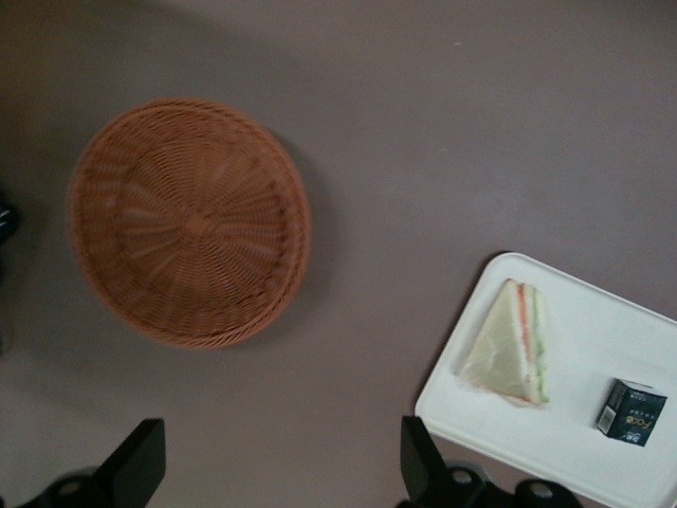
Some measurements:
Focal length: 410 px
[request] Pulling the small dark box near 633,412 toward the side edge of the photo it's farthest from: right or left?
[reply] Left
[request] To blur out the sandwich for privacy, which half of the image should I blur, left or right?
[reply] Right
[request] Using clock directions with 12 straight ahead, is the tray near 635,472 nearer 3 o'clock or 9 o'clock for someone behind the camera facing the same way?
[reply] 3 o'clock
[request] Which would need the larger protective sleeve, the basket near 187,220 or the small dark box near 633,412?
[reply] The basket
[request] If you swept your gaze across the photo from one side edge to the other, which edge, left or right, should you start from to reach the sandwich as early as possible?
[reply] Right
